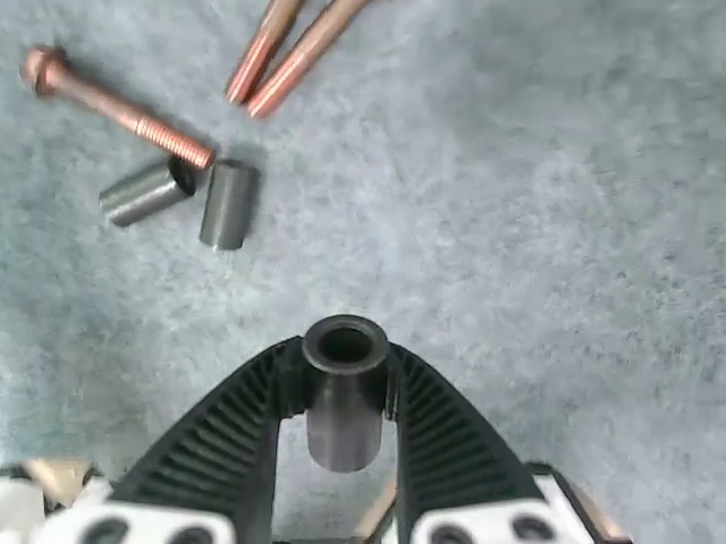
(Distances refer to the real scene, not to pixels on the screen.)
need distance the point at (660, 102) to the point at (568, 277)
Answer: Roughly 7.7 centimetres in a straight line.
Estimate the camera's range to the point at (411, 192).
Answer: The depth is 21.4 centimetres.
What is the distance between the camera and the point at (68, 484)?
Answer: Roughly 27.3 centimetres.
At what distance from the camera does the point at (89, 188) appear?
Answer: The depth is 22.0 centimetres.
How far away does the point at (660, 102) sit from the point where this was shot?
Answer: Roughly 19.8 centimetres from the viewpoint.
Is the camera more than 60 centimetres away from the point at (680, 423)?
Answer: No.
